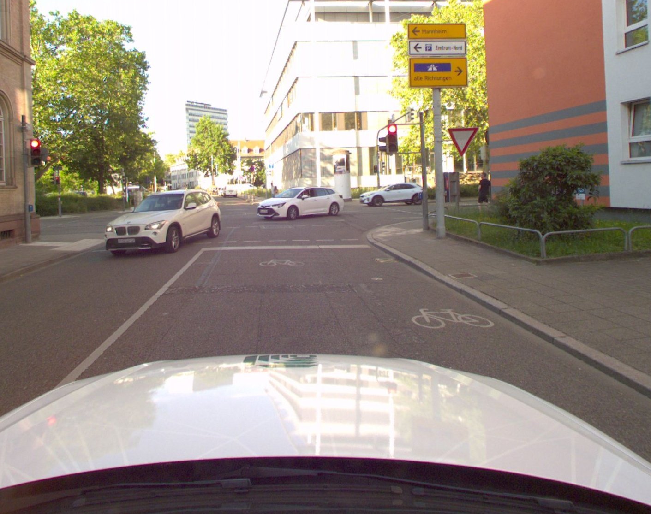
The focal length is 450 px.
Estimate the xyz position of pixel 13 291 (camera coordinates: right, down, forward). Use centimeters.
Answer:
(-532, 60, 723)

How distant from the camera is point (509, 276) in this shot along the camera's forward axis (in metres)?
7.35

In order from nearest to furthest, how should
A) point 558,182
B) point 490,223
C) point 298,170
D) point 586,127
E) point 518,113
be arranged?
point 558,182 < point 490,223 < point 586,127 < point 518,113 < point 298,170

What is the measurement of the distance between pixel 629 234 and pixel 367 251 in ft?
16.0

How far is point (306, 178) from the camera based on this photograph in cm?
4645

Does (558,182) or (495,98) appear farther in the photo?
(495,98)

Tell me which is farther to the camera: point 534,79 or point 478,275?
point 534,79

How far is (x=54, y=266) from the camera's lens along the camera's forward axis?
31.7ft

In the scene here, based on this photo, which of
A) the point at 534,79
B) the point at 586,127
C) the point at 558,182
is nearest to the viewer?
the point at 558,182

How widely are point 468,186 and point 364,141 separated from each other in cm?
1364

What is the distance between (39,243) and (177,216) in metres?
5.54

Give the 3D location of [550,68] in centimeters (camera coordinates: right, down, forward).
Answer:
(688, -577, 1397)

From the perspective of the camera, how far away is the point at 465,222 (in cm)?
1236

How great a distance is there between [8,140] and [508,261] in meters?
13.9

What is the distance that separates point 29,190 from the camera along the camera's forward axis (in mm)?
13454

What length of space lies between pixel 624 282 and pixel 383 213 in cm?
1565

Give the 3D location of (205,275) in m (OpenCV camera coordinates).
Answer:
(-2.12, 0.32, 7.72)

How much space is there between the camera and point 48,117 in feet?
109

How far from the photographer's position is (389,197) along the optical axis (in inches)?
1160

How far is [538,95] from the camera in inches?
575

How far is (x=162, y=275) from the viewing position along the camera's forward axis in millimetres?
7960

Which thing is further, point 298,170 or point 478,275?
point 298,170

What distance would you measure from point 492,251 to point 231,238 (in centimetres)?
718
